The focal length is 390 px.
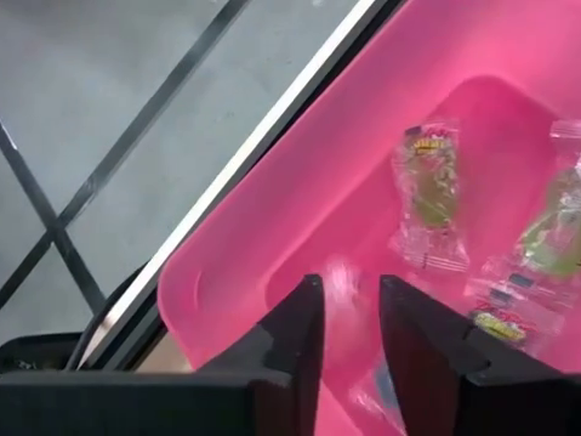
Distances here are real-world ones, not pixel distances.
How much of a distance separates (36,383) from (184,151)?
1.402 metres

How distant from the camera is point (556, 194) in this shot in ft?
0.486

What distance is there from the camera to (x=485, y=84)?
18.5 centimetres

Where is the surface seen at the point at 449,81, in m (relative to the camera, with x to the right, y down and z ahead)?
(0.079, -0.068, 0.191)

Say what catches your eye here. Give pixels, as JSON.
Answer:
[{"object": "clear-wrapped sweets", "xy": [434, 193]}]

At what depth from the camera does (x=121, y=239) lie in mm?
1414

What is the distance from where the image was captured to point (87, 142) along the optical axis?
159.9 centimetres

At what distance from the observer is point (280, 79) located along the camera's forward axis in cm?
126.8

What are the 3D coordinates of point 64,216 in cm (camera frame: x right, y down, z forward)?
(-86.7, -0.4, 156.5)

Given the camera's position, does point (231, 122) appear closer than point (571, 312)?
No

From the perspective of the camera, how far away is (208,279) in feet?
0.587

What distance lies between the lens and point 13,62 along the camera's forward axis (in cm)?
191.6

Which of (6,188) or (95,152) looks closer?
(95,152)

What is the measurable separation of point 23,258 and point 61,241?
215 mm

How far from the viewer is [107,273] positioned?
55.53 inches

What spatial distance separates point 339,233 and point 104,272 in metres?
1.401

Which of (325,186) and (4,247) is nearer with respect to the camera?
(325,186)

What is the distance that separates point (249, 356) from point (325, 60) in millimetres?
189
